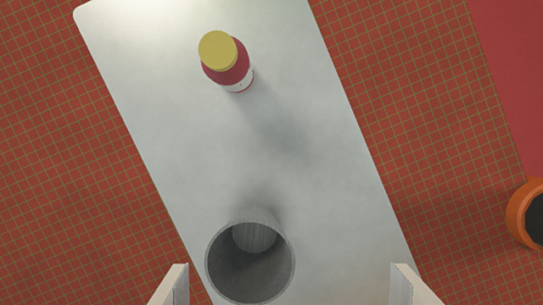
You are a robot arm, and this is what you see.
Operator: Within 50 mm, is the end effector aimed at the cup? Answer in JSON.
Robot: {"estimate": false}
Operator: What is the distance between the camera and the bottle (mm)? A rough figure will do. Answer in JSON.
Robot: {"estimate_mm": 244}
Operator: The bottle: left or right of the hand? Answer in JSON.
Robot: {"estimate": "left"}
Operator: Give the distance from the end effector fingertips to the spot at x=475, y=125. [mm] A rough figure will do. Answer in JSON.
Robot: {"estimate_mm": 350}
